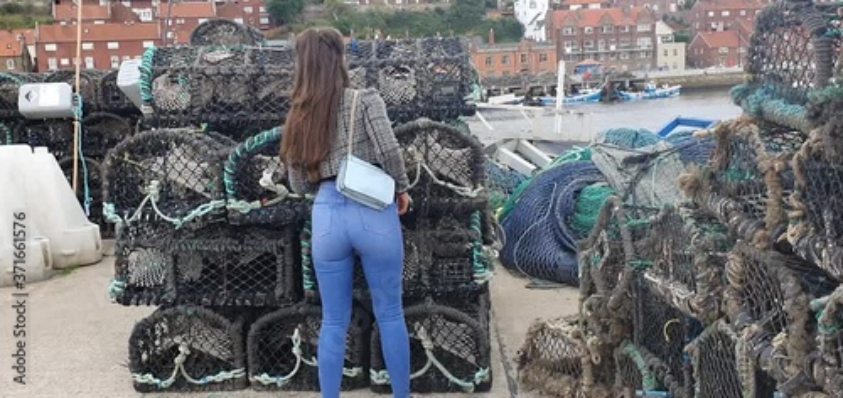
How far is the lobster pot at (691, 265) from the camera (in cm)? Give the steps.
Endpoints: (683, 207), (683, 313)
Physical size ≈ 30.6 cm
Size in pixels = 313 − 207 = 106 px
Focal length ≈ 890 px
Depth = focal length × physical size ÷ size in pixels = 890 × 30.6 ÷ 106 = 256.9 cm
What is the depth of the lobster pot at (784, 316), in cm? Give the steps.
Endpoints: (738, 241), (799, 397)
Physical size ≈ 38.5 cm
Size in pixels = √((799 − 738)² + (397 − 241)²) = 168 px
Depth = focal length × physical size ÷ size in pixels = 890 × 38.5 ÷ 168 = 204.0 cm
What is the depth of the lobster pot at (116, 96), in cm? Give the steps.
Endpoints: (108, 71), (133, 116)
Physical size ≈ 37.2 cm
Size in pixels = √((133 − 108)² + (116 − 71)²) = 51 px
Depth = focal length × physical size ÷ size in pixels = 890 × 37.2 ÷ 51 = 649.2 cm
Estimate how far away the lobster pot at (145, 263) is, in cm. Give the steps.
Endpoints: (141, 221), (141, 305)
Physical size ≈ 32.3 cm
Size in pixels = 305 − 221 = 84 px
Depth = focal length × physical size ÷ size in pixels = 890 × 32.3 ÷ 84 = 342.2 cm
